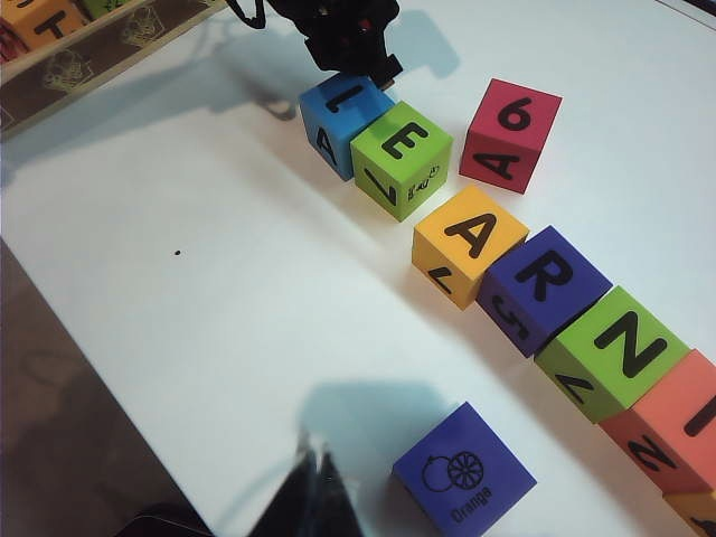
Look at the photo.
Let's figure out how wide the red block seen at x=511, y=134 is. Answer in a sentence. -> The width across the red block seen at x=511, y=134 works out to 5.1cm.
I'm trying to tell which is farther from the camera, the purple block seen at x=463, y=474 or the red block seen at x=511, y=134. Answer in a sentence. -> Of the two, the purple block seen at x=463, y=474 and the red block seen at x=511, y=134, the farther is the red block.
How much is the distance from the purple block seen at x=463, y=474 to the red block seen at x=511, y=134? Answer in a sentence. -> The segment joining the purple block seen at x=463, y=474 and the red block seen at x=511, y=134 has a length of 21.7cm.
